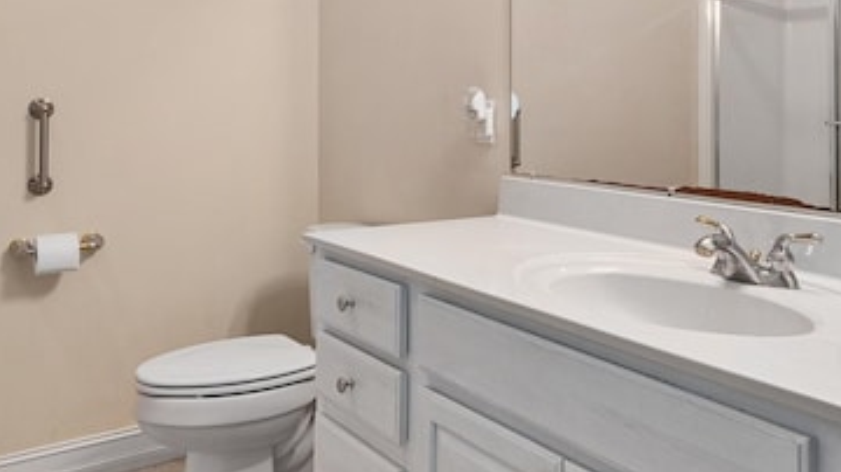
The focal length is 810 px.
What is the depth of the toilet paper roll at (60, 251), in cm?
226.8
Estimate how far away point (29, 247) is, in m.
2.271
